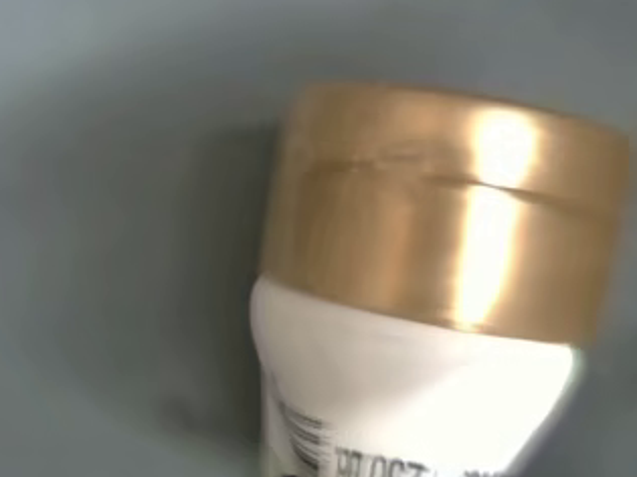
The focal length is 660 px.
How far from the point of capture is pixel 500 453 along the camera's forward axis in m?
0.072

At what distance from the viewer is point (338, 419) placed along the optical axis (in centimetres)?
7.5

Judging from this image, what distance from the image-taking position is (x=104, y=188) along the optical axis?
127 mm

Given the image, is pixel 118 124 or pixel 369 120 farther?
pixel 118 124

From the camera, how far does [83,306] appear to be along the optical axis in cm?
12.7

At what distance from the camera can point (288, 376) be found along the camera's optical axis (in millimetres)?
80

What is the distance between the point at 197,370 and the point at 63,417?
1.08 inches

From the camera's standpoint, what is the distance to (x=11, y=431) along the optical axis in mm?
128

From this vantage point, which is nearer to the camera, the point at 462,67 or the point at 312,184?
the point at 312,184

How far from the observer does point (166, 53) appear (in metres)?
0.127

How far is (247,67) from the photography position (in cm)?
12.4

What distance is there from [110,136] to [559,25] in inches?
3.33

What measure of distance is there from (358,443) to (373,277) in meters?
0.019

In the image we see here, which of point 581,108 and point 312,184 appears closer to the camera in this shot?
point 312,184

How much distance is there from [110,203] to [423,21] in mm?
67

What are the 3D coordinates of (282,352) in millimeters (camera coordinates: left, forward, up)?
(4, 81, -14)

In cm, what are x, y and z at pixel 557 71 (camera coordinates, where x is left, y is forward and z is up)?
(-4.3, 11.6, 3.0)

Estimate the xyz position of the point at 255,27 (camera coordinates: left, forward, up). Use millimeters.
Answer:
(11, 124, 39)

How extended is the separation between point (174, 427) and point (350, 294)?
6.3 cm

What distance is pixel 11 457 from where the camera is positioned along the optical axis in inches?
5.03
